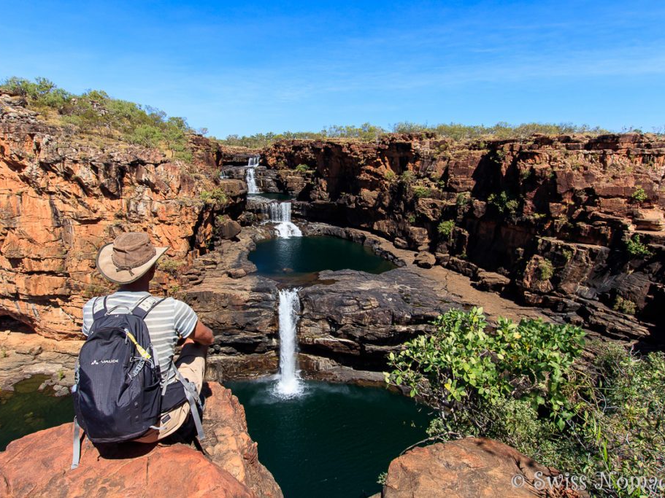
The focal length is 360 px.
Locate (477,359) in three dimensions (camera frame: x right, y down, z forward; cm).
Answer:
(239, 182, 604)

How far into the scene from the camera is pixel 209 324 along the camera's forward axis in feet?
52.9

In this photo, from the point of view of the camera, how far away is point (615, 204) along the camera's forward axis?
58.5 ft

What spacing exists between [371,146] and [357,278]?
1732 centimetres

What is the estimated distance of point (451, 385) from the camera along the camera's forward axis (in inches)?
230

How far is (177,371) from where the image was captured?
3.12 meters

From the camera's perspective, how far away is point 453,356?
6.21m

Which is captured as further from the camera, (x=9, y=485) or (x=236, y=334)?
(x=236, y=334)

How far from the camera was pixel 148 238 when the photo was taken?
3.19 metres

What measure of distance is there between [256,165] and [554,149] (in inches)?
1398

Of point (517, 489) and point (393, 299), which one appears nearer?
point (517, 489)

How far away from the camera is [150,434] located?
269 centimetres

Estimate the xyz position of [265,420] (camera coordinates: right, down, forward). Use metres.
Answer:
(-2.55, 6.44, 13.35)

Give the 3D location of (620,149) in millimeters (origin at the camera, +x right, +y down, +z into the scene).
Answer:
(15016, -5227, 19426)

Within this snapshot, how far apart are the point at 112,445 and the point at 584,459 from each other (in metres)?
6.11

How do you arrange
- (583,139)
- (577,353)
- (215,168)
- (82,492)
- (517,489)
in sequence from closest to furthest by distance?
(82,492), (517,489), (577,353), (583,139), (215,168)

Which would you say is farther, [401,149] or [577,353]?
[401,149]

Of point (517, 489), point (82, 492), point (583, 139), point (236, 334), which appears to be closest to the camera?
point (82, 492)

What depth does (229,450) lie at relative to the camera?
3.39 m

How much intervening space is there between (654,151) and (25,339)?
32212mm

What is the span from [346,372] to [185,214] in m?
11.3

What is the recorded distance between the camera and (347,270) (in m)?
21.9

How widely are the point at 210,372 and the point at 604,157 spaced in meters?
22.3
